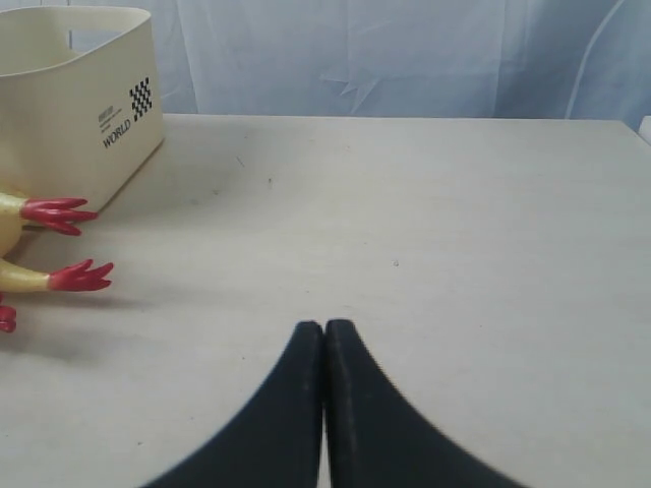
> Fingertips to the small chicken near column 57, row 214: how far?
Approx. 28.9 cm.
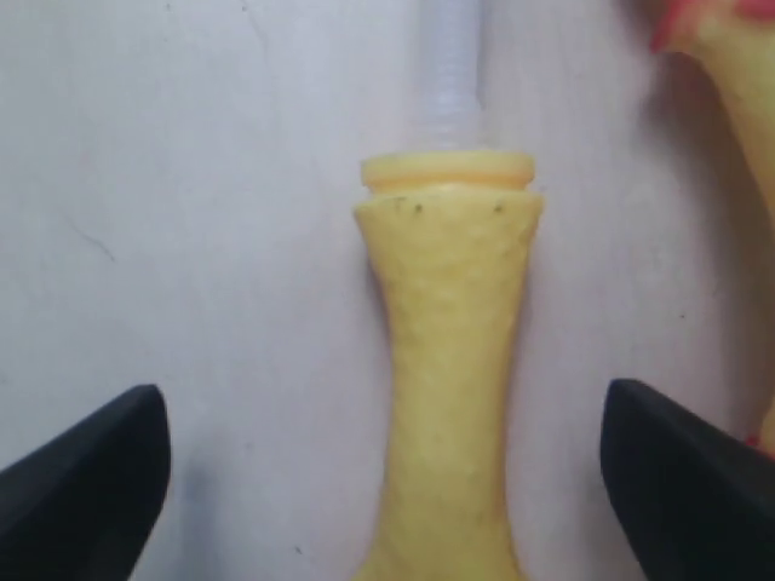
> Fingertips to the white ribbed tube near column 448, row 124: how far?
Approx. 7.5 cm.
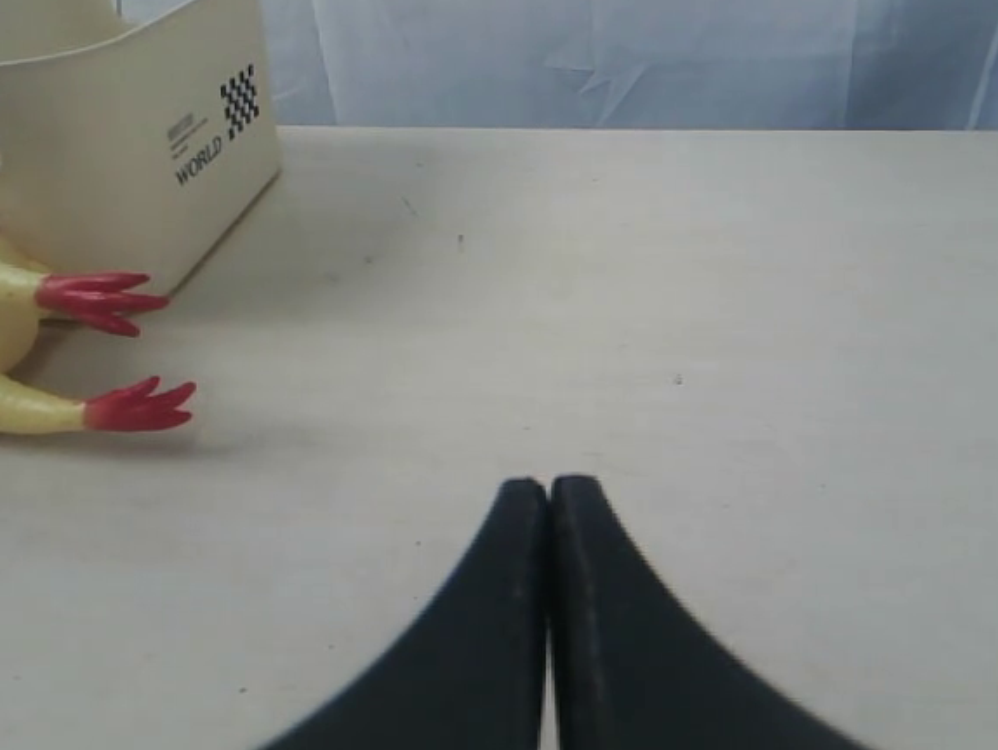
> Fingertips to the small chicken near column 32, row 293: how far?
Approx. 31.2 cm.
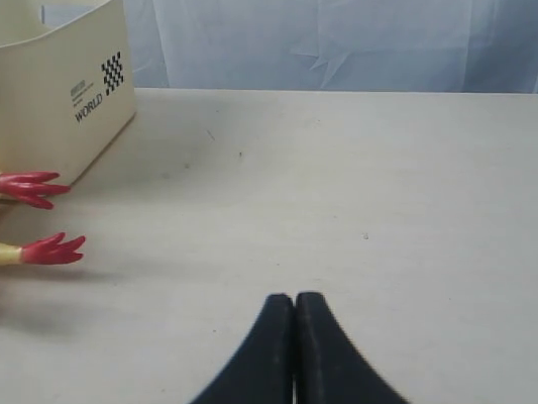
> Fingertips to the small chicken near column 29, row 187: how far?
Approx. 28.5 cm.
